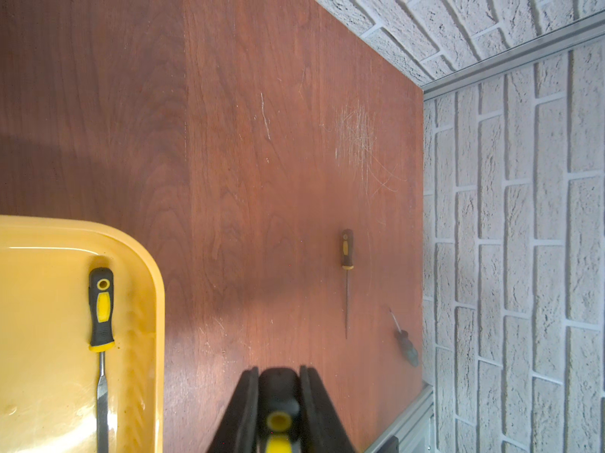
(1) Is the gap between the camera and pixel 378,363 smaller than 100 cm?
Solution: yes
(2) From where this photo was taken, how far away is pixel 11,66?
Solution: 16.3 cm
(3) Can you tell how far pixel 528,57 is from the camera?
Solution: 55.6 cm
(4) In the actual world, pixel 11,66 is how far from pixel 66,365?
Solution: 21.0 cm
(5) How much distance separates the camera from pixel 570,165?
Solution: 53.3 cm
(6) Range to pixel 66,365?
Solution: 17.9 cm
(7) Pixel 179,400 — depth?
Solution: 24.2 cm
